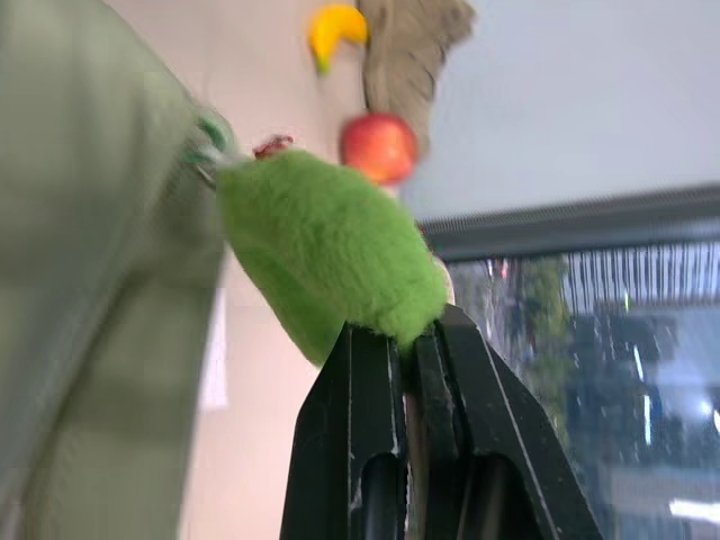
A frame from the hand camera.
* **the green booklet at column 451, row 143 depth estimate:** not in the image
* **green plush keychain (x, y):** column 327, row 253
